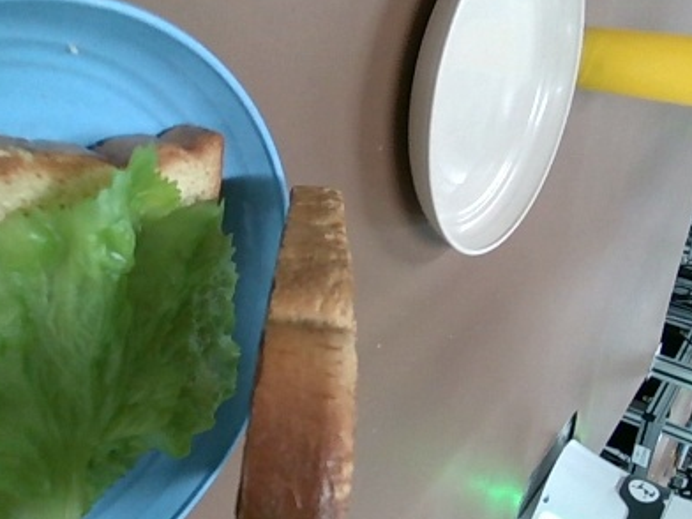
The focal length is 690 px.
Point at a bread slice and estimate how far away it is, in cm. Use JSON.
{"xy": [297, 475], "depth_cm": 11.0}
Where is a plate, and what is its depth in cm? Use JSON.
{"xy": [500, 48], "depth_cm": 41.6}
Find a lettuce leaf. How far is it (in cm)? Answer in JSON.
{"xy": [60, 348], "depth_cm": 17.5}
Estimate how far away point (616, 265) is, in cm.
92.0
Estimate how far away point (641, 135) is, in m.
0.812
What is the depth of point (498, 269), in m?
0.549
